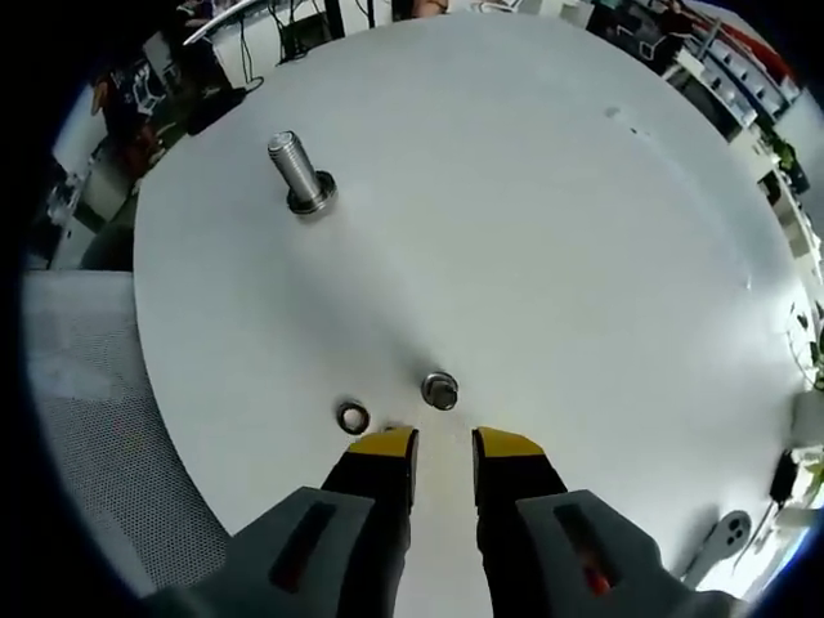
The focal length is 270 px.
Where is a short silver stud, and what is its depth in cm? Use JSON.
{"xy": [439, 389], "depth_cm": 13.5}
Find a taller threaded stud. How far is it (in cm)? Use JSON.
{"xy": [300, 174], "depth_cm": 12.8}
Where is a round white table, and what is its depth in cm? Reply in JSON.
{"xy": [552, 232], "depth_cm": 16.7}
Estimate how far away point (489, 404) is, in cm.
14.0
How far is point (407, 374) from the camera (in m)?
0.143
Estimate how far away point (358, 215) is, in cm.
16.7
